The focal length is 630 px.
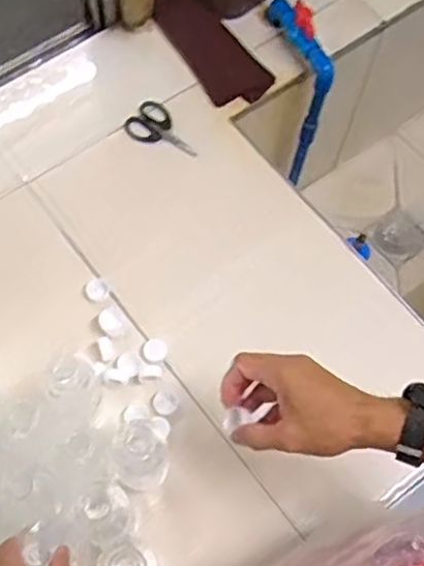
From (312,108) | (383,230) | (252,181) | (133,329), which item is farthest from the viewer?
(383,230)

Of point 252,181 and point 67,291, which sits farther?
point 252,181

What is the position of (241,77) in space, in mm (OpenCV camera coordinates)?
(44, -319, 1015)

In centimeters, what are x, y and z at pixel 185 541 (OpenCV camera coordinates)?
(-3.0, 29.2, 69.8)

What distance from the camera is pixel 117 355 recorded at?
2.467 feet

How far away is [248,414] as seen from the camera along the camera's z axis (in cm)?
59.2

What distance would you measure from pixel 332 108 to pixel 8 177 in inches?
28.34

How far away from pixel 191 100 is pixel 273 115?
14.1 centimetres

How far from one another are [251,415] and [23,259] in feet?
1.299

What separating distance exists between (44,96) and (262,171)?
0.328 meters

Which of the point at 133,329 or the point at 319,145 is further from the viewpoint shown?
the point at 319,145

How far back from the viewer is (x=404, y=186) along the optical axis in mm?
1364

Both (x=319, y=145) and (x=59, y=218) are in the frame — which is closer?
(x=59, y=218)

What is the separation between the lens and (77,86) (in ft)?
3.037

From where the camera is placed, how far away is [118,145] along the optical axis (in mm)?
913

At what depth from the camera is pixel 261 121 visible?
100.6 centimetres

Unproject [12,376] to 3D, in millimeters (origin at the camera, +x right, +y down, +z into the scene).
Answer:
(-242, 113, 753)

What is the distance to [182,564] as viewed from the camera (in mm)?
689

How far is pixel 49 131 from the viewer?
0.906m

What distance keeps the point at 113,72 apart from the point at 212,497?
610mm

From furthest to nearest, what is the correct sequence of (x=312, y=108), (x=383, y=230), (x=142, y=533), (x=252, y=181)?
(x=383, y=230), (x=312, y=108), (x=252, y=181), (x=142, y=533)

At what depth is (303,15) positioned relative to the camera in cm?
96.0

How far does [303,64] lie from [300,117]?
0.083 m
